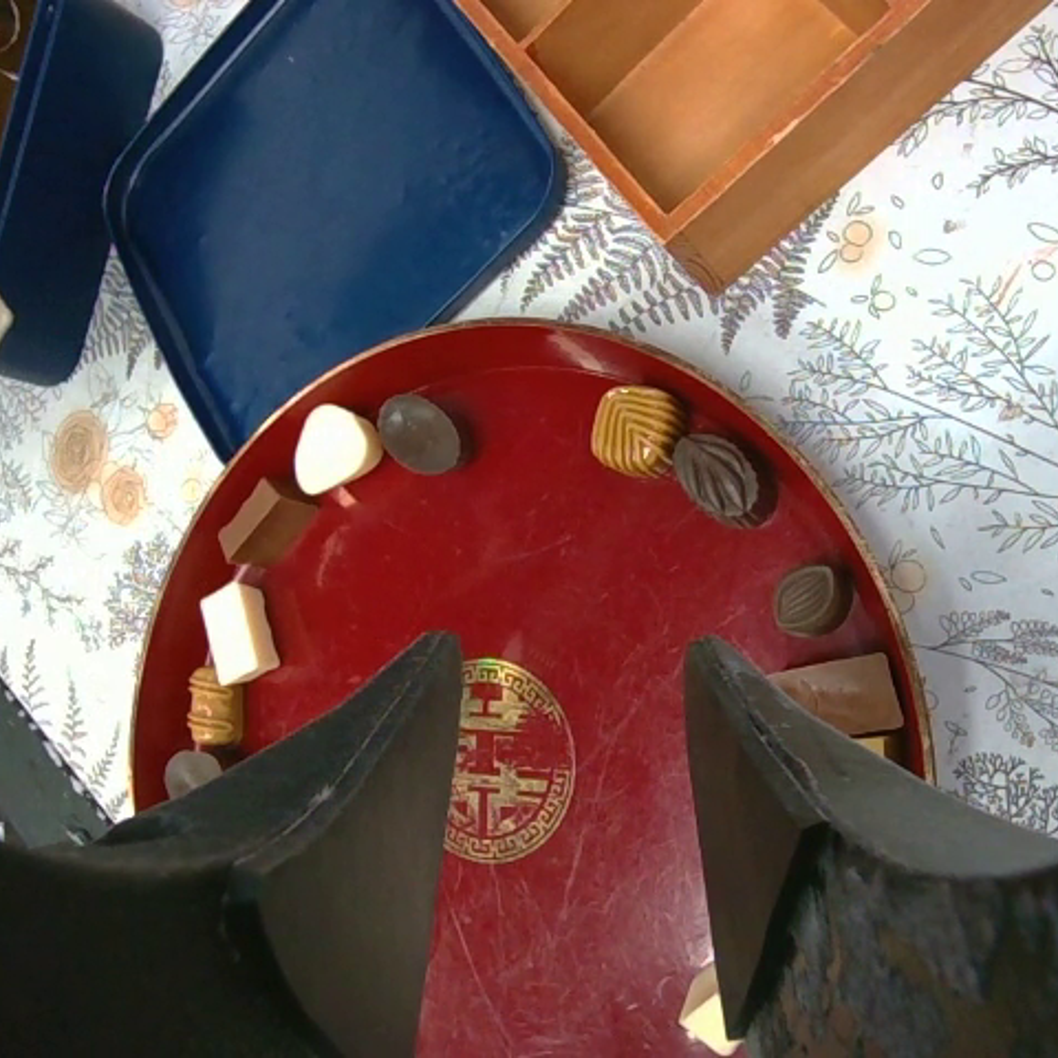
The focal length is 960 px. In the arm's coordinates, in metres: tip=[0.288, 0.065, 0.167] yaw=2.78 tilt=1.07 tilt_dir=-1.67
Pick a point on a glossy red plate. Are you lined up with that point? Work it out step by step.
Glossy red plate: at (558, 552)
Going straight down, the gripper lands at: (799, 664)
Error right in the picture ≈ -0.081 m
Error up in the picture ≈ 0.039 m
Picture right, in the arm's axes = (cos(yaw), sin(yaw)) = (cos(2.78), sin(2.78)) = (-0.935, 0.354)
Picture up, in the arm's axes = (-sin(yaw), cos(yaw)) = (-0.354, -0.935)
Move = error right × picture right + error up × picture up = -0.081 × (-0.935, 0.354) + 0.039 × (-0.354, -0.935) = (0.062, -0.065) m
Target = tip + move = (0.288, 0.065) + (0.062, -0.065) = (0.350, 0.000) m
Distance to move = √(0.062² + (-0.065)²) = 0.090 m
Lined up (within 0.02 m)? 0.090 ≥ 0.02, so no
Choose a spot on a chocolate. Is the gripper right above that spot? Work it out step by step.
Chocolate: at (640, 430)
Going straight down, the gripper lands at: (799, 664)
Error right in the picture ≈ -0.043 m
Error up in the picture ≈ 0.074 m
Picture right, in the arm's axes = (cos(yaw), sin(yaw)) = (cos(2.78), sin(2.78)) = (-0.935, 0.354)
Picture up, in the arm's axes = (-sin(yaw), cos(yaw)) = (-0.354, -0.935)
Move = error right × picture right + error up × picture up = -0.043 × (-0.935, 0.354) + 0.074 × (-0.354, -0.935) = (0.014, -0.084) m
Target = tip + move = (0.288, 0.065) + (0.014, -0.084) = (0.302, -0.019) m
Distance to move = √(0.014² + (-0.084)²) = 0.085 m
Lined up (within 0.02 m)? 0.085 ≥ 0.02, so no
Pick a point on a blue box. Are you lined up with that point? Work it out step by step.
Blue box: at (62, 153)
Going straight down, the gripper lands at: (799, 664)
Error right in the picture ≈ -0.311 m
Error up in the picture ≈ 0.229 m
Picture right, in the arm's axes = (cos(yaw), sin(yaw)) = (cos(2.78), sin(2.78)) = (-0.935, 0.354)
Picture up, in the arm's axes = (-sin(yaw), cos(yaw)) = (-0.354, -0.935)
Move = error right × picture right + error up × picture up = -0.311 × (-0.935, 0.354) + 0.229 × (-0.354, -0.935) = (0.210, -0.324) m
Target = tip + move = (0.288, 0.065) + (0.210, -0.324) = (0.498, -0.259) m
Distance to move = √(0.210² + (-0.324)²) = 0.386 m
Lined up (within 0.02 m)? 0.386 ≥ 0.02, so no
